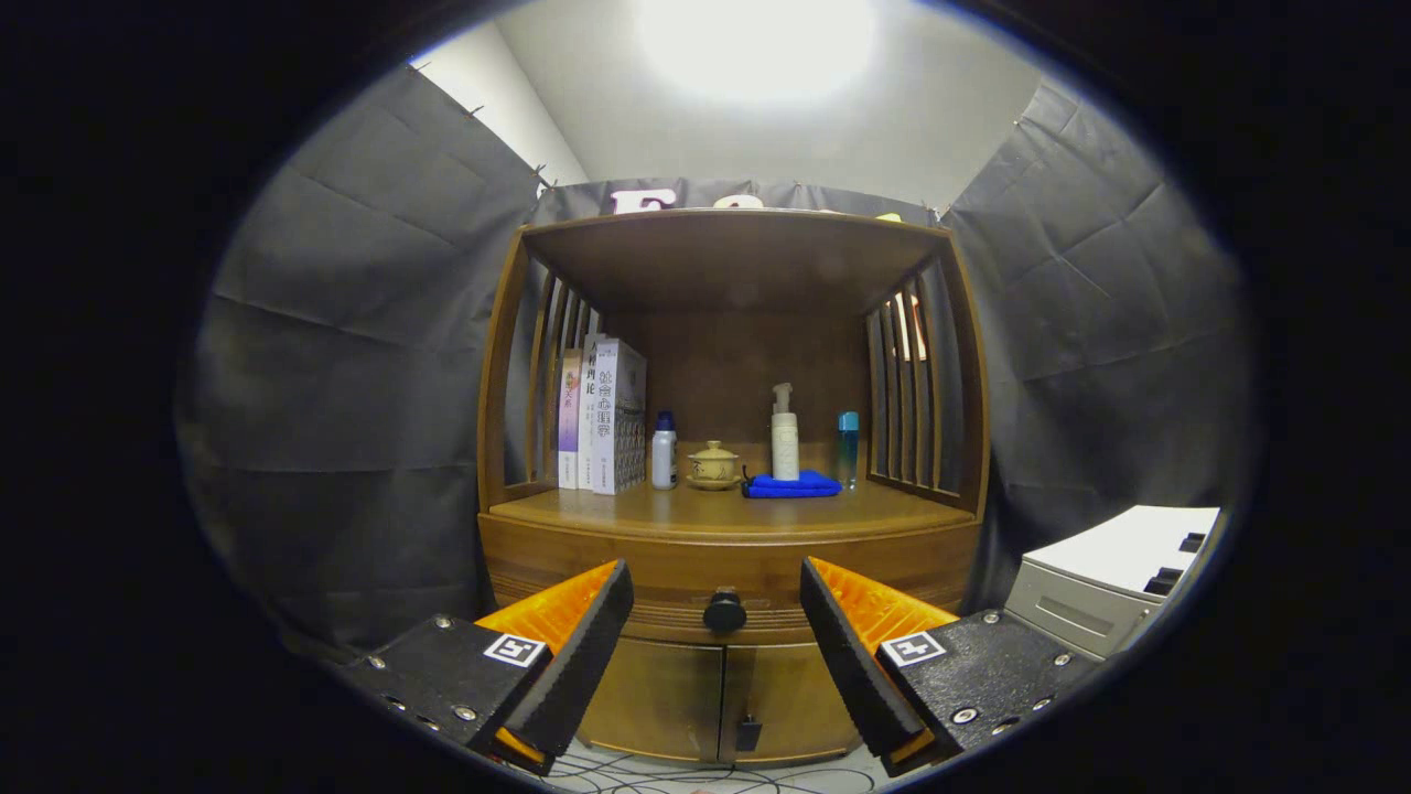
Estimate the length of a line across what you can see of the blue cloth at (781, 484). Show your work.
Real size ≈ 13.7 cm
Edges: (743, 486), (838, 482)
Size in pixels = sqrt((838 - 743)^2 + (486 - 482)^2) = 95 px
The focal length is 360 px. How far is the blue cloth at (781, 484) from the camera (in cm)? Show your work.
Depth = focal length * real size / size in pixels = 360 * 13.7 / 95 = 51.9 cm
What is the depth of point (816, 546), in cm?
29.7
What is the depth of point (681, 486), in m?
0.567
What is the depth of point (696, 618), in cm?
29.2
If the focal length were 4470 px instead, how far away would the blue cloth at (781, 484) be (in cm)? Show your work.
Depth = focal length * real size / size in pixels = 4470 * 13.7 / 95 = 644.6 cm
